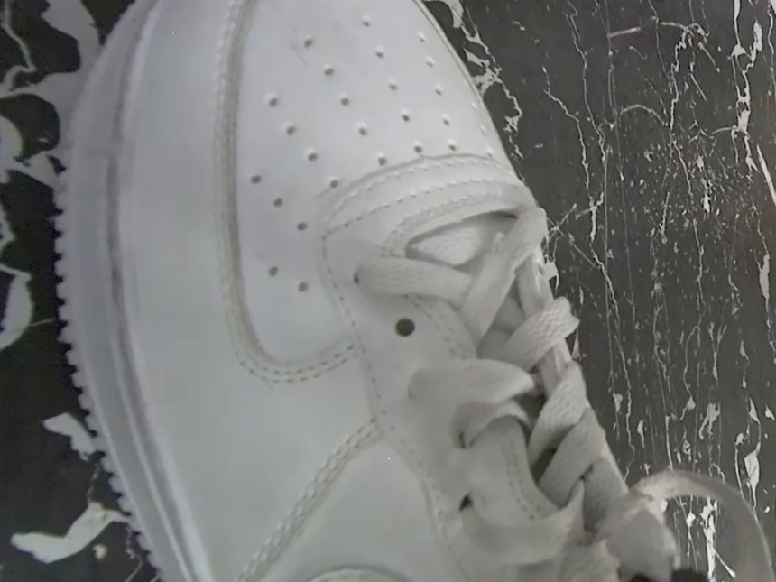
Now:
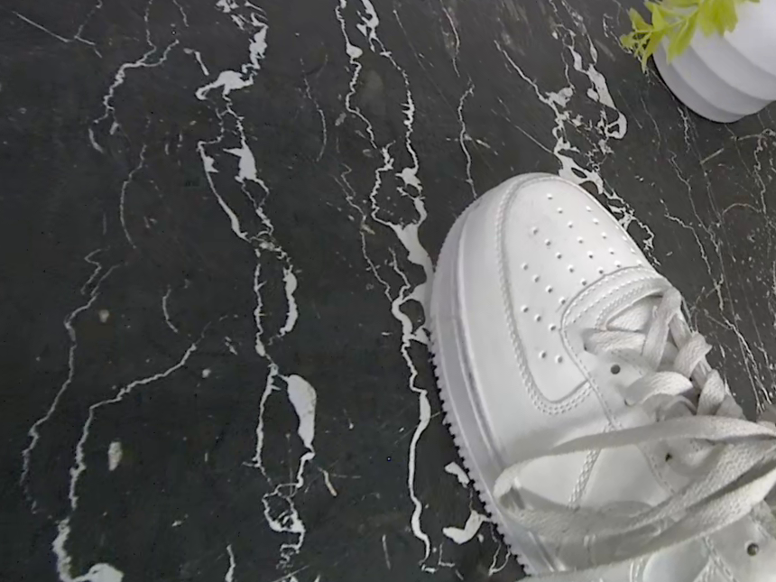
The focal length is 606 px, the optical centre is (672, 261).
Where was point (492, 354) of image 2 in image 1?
[167, 244]
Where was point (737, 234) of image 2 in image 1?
[633, 145]
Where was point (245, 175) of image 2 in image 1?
out of view
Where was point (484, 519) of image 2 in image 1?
[114, 518]
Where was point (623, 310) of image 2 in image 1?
[443, 227]
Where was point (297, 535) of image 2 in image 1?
out of view
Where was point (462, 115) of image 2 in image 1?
out of view
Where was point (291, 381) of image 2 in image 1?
out of view
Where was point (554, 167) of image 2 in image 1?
out of view
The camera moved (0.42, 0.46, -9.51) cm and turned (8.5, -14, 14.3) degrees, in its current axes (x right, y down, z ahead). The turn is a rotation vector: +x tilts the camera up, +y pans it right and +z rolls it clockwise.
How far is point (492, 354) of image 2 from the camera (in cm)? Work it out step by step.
Same point in image 1: (167, 244)
Lens distortion: small
Without the rotation = (167, 244) rotated by (-8.5, 14, -14.3) degrees = (391, 422)
Parallax in x = 391 - 492 = -101 px
Pixels from centre = 391 - 672 = -281 px
Depth = (focal length × move right - pixels from centre × move ahead) / parallax = (606 × 0.42 - (-281) × (-9.51)) / (-101) = (254.52 - 2672.31) / (-101) = -2417.79 / (-101) = 23.9 cm
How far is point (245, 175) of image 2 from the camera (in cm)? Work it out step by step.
Same point in image 1: out of view, so can't triangulate
Depth ≈ 25.2 cm
